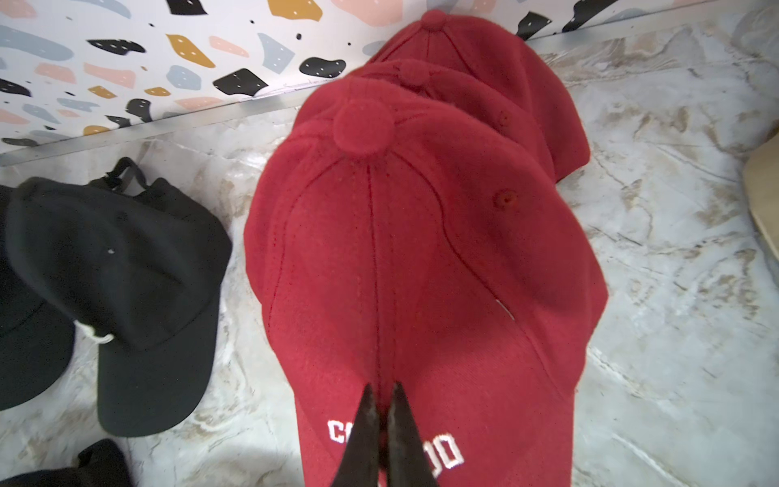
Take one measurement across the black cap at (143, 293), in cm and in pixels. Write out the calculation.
Actual span ~ 20.3 cm
Opposite edges: (83, 186), (201, 396)
Span in pixels = sqrt((201 - 83)**2 + (396 - 186)**2) = 241 px
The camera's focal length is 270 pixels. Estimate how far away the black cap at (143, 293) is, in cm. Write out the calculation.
Depth = focal length * actual span / span in pixels = 270 * 20.3 / 241 = 22.7 cm
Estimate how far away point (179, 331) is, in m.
0.272
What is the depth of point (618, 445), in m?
0.189
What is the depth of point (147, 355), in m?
0.278
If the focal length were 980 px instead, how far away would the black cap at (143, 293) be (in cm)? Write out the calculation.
Depth = focal length * actual span / span in pixels = 980 * 20.3 / 241 = 82.5 cm
